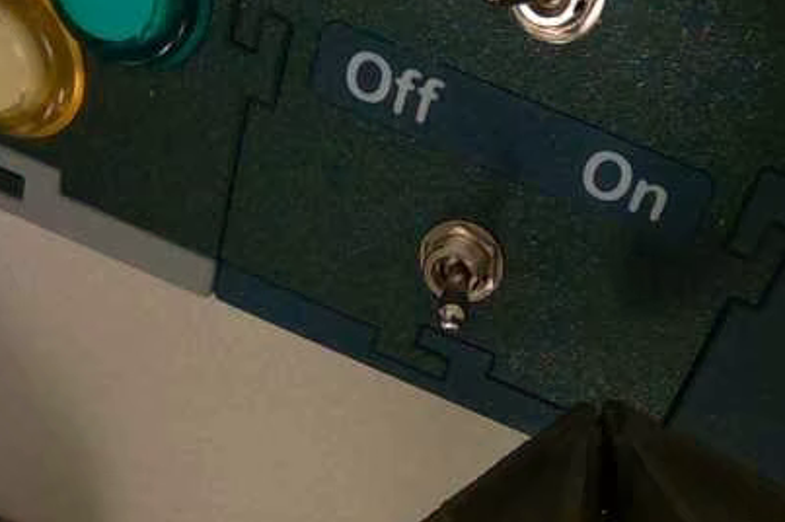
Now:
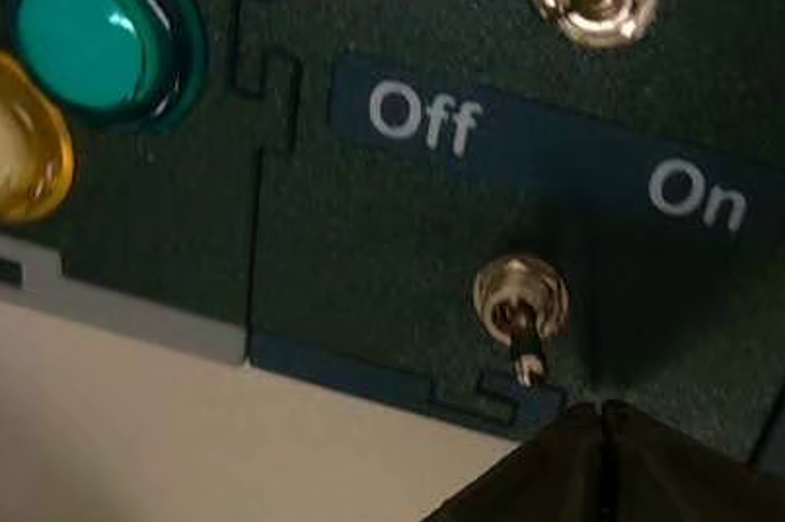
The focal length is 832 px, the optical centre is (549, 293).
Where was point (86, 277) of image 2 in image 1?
[81, 197]
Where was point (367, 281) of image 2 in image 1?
[328, 230]
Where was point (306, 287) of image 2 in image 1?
[274, 229]
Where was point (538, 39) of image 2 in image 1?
[498, 30]
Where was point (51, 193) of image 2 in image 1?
[60, 116]
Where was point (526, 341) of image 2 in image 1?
[456, 295]
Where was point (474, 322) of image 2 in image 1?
[417, 277]
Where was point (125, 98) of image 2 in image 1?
[134, 37]
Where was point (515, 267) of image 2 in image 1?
[458, 232]
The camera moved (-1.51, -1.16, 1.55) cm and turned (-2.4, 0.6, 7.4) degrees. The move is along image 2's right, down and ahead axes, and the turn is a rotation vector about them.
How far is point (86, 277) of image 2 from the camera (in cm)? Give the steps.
In image 1: (81, 197)
Lens distortion: small
Corrected for the turn = (81, 197) rotated by (2.4, -0.6, -7.4) degrees = (57, 223)
Parallax in y = 223 - 277 = -54 px
Pixels from centre = 223 - 293 = -70 px
Depth = (focal length * move down - pixels from centre * move ahead) / parallax = (832 * (-1.16) - (-70) * 1.55) / (-54) = (-965.12 - (-108.5)) / (-54) = -856.62 / (-54) = 15.9 cm
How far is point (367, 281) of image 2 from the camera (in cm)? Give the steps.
In image 1: (328, 230)
Lens distortion: small
Corrected for the turn = (328, 230) rotated by (2.4, -0.6, -7.4) degrees = (309, 224)
Parallax in x = 309 - 367 = -58 px
Pixels from centre = 309 - 549 = -240 px
Depth = (focal length * move right - pixels from centre * move ahead) / parallax = (832 * (-1.51) - (-240) * 1.55) / (-58) = (-1256.32 - (-372)) / (-58) = -884.32 / (-58) = 15.2 cm
